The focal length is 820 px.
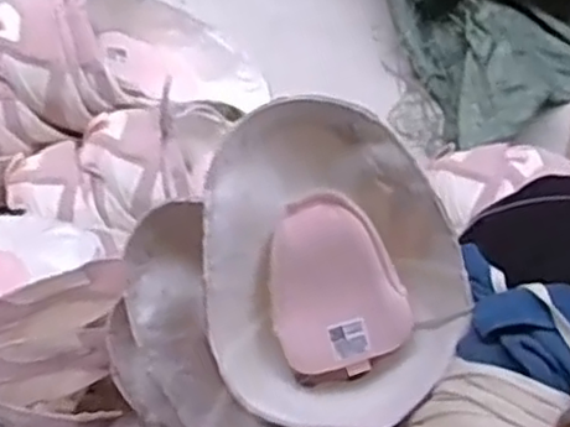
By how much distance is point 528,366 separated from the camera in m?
0.468

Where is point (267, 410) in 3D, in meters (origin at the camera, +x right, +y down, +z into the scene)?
(-0.009, 0.127, 0.520)

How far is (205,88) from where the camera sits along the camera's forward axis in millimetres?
989

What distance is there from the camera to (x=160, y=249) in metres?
0.555

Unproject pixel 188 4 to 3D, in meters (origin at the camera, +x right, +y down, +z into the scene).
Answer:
(-0.108, -0.250, 1.073)

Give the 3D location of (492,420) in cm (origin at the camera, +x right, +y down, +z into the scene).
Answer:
(12.1, 12.0, 45.3)

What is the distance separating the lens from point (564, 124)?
0.932m

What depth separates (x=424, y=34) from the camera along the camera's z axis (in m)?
0.979

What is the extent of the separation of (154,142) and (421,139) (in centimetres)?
30.7

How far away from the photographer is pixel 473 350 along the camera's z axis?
1.644 ft

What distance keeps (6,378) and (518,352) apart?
1.264 ft

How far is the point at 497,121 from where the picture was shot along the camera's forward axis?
34.09 inches

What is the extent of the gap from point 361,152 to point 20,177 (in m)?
0.475

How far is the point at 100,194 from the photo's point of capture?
84.2 centimetres

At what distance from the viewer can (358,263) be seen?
524 mm

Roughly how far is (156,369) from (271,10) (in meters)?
0.606

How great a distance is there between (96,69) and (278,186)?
0.414 meters

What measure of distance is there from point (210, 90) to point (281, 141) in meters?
0.517
